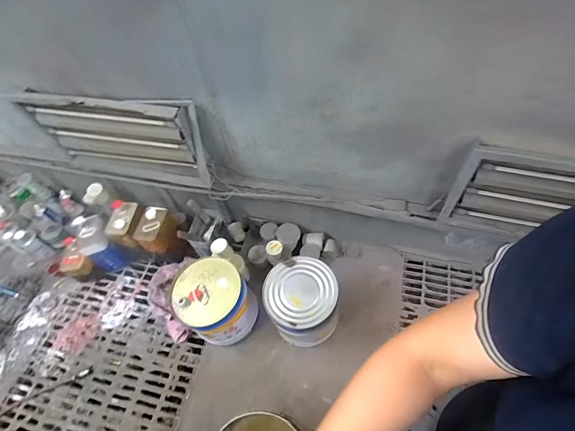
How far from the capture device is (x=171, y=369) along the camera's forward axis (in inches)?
64.39

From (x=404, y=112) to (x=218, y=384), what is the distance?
1.415 m

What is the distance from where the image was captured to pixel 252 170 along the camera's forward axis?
59.65 inches

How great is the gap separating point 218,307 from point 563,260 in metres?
1.246

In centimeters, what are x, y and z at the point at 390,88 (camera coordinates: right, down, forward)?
(31.0, -37.9, 98.7)

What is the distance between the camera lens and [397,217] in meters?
1.444

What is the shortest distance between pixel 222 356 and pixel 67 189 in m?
1.463

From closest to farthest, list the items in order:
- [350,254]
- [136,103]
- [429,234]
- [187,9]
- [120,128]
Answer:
[187,9]
[136,103]
[120,128]
[429,234]
[350,254]

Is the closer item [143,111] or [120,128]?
[143,111]

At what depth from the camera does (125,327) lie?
1.763 m

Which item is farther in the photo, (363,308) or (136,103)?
(363,308)

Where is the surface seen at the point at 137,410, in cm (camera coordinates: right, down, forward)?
(-66.7, 87.3, 155.3)

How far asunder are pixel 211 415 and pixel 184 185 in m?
1.060

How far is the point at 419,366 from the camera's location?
0.361m

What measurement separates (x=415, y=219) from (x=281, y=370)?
0.948m

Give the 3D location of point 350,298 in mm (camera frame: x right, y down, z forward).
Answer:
(325, 424, 1707)

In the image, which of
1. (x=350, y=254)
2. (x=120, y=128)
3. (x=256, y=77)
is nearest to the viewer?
(x=256, y=77)

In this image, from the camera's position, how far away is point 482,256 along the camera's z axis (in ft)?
5.354

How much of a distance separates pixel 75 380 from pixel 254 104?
152.3 cm

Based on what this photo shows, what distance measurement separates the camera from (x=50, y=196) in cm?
219.3

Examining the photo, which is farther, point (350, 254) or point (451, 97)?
point (350, 254)

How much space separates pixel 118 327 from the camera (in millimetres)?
1771

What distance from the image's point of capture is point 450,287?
67.61 inches
